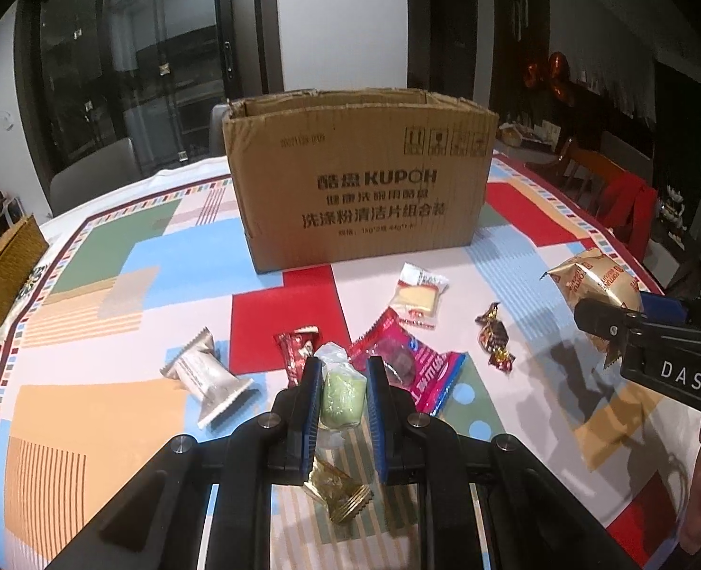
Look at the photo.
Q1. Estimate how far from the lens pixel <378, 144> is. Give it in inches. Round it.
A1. 8 in

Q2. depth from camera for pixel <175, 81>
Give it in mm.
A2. 971 mm

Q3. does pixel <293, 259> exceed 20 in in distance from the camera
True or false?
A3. false

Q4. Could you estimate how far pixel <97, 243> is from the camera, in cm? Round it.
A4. 35 cm

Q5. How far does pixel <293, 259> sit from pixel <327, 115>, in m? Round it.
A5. 0.13 m

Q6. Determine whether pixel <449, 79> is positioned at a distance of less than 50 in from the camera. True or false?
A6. false

